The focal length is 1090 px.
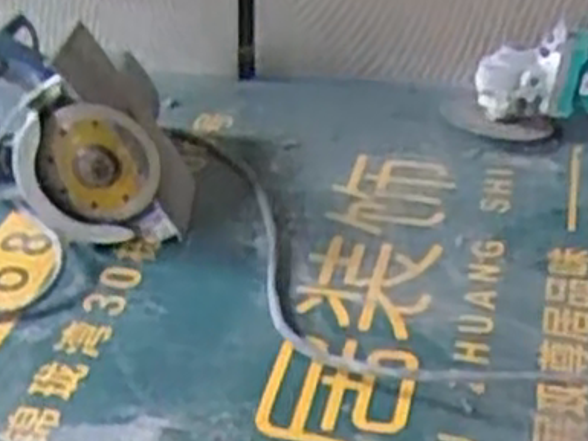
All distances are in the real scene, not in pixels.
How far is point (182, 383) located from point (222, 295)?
10.0 centimetres

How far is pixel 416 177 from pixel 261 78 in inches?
9.10

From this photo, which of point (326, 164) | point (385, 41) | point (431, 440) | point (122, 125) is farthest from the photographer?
point (385, 41)

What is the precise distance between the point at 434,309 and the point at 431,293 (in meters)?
0.018

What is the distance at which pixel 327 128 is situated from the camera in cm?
99.2

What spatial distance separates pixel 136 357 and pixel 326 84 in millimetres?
418

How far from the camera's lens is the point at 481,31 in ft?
3.578

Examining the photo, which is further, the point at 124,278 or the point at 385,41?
the point at 385,41

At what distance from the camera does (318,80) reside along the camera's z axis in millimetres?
1063

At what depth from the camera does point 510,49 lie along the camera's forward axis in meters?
0.976

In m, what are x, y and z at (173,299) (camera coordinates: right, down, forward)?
(-0.088, 0.058, 0.788)

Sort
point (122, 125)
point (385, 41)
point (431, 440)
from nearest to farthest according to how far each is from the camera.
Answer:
point (431, 440)
point (122, 125)
point (385, 41)

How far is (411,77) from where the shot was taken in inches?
45.14

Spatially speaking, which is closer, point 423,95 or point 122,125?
point 122,125

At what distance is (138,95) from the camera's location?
0.895m

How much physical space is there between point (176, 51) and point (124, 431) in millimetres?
522

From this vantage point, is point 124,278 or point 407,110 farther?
point 407,110

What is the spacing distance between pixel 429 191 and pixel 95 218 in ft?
0.931

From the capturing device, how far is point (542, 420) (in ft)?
2.263

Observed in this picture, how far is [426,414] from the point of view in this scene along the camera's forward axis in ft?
2.281

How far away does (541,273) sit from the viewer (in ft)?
2.700

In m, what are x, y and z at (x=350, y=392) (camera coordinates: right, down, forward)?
(0.037, 0.112, 0.703)

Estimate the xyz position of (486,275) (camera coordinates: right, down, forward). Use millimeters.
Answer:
(142, 41, 820)
